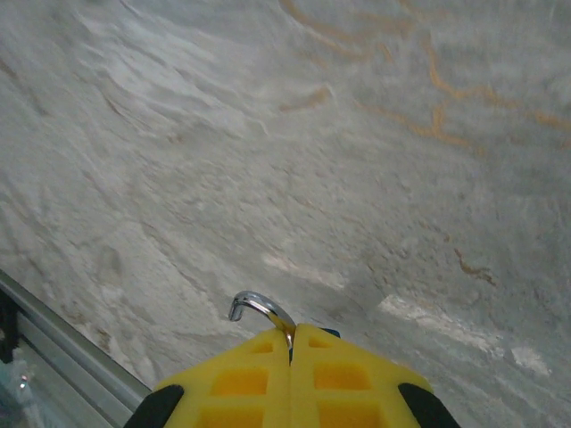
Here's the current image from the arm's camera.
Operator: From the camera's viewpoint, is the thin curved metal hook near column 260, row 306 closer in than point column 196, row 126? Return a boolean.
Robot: True
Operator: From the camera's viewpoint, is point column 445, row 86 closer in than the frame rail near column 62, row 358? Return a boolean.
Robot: True
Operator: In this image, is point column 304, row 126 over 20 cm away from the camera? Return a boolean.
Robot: False
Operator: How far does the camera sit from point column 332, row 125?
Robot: Depth: 13.8 cm.
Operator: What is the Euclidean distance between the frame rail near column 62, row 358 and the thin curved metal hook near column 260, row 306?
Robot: ~29.4 cm
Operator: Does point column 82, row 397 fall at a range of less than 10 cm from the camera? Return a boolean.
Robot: False
